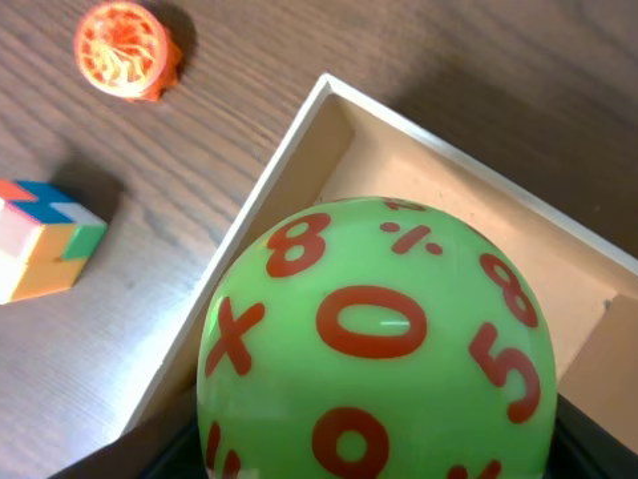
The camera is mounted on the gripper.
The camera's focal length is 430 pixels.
If the green ball is tapped gently on its right side as the camera sees it, so it shifts a bit, are the orange toy and the green ball closer together or further apart afterwards?
closer together
If someone pokes the left side of the orange toy from the camera's perspective, does it slide closer or farther with respect to the green ball?
closer
If a fog effect that thickens with distance were added to this image, which of the orange toy or the green ball would look more washed out?
the orange toy
If detections are sorted by top-left-origin y in ascending order, which comes first, the orange toy or the green ball?
the orange toy
